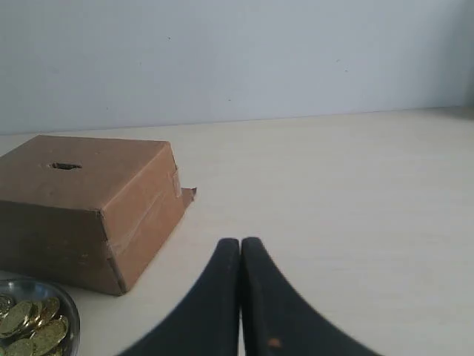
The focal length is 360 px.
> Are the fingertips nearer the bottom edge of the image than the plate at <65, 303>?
no
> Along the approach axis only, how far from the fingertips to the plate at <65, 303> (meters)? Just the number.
0.173
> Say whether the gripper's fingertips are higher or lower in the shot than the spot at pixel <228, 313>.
higher
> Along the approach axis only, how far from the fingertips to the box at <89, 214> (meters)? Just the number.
0.177
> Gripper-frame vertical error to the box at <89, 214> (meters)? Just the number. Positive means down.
0.075
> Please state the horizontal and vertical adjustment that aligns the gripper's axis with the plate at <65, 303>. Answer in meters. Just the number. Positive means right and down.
[-0.155, 0.164]
